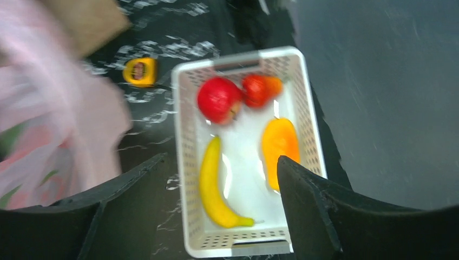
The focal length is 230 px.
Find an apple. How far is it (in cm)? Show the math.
Position in the image: (220, 97)
Opposite edges: (206, 117), (232, 81)
Size in pixels = sqrt((232 - 206)^2 + (117 - 81)^2) = 44 px
True size ≈ 7.4 cm
Distance = focal length * true size / size in pixels = 230 * 7.4 / 44 = 38.7 cm
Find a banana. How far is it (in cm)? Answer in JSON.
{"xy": [218, 211], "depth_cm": 38.2}
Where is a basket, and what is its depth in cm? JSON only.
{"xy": [212, 241], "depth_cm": 35.5}
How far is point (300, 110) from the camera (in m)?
0.401
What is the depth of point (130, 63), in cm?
47.6
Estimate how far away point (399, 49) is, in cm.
43.5
